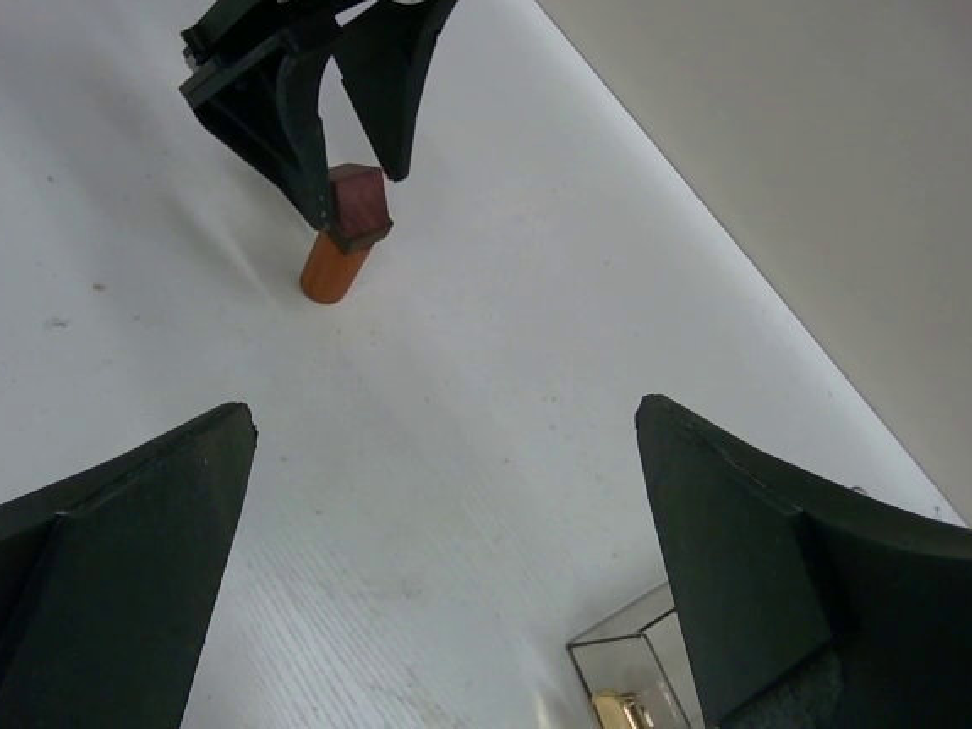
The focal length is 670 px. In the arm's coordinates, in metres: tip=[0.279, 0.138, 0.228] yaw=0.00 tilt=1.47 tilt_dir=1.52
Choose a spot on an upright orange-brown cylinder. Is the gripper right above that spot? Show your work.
Upright orange-brown cylinder: at (330, 269)
Spot straight below the gripper: (258, 596)
Gap right in the picture ≈ 0.005 m
Gap up in the picture ≈ 0.162 m
Picture right, in the arm's axes = (cos(yaw), sin(yaw)) = (cos(0.00), sin(0.00)) = (1.000, 0.000)
Picture up, in the arm's axes = (-sin(yaw), cos(yaw)) = (0.000, 1.000)
Move = gap right × picture right + gap up × picture up = 0.005 × (1.000, 0.000) + 0.162 × (0.000, 1.000) = (0.005, 0.162) m
Goal = tip + move = (0.279, 0.138) + (0.005, 0.162) = (0.284, 0.300) m
Distance to move = √(0.005² + 0.162²) = 0.162 m
Lined up (within 0.02 m)? 0.162 ≥ 0.02, so no
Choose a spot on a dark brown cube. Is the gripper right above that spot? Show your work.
Dark brown cube: at (357, 205)
Spot straight below the gripper: (258, 596)
Gap right in the picture ≈ 0.004 m
Gap up in the picture ≈ 0.166 m
Picture right, in the arm's axes = (cos(yaw), sin(yaw)) = (cos(0.00), sin(0.00)) = (1.000, 0.000)
Picture up, in the arm's axes = (-sin(yaw), cos(yaw)) = (0.000, 1.000)
Move = gap right × picture right + gap up × picture up = 0.004 × (1.000, 0.000) + 0.166 × (0.000, 1.000) = (0.004, 0.166) m
Goal = tip + move = (0.279, 0.138) + (0.004, 0.166) = (0.283, 0.304) m
Distance to move = √(0.004² + 0.166²) = 0.166 m
Lined up (within 0.02 m)? 0.166 ≥ 0.02, so no
